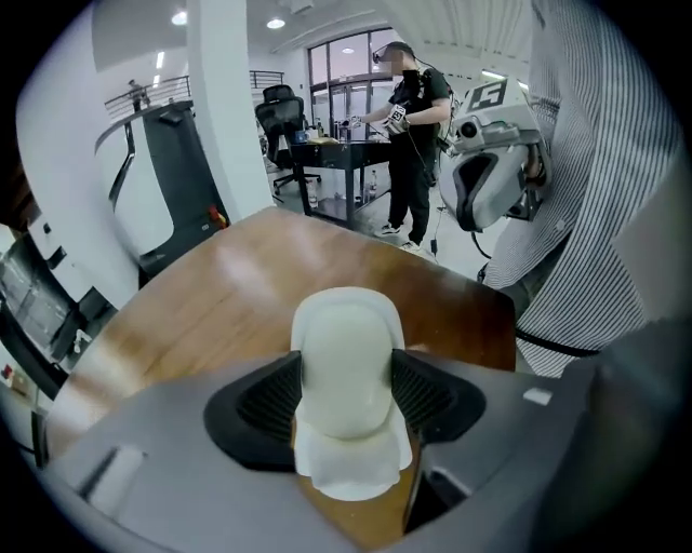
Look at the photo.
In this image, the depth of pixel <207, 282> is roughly 22.8 cm.
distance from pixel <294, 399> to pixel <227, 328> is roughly 15.9 cm
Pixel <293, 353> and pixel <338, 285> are 14.5 cm apart.
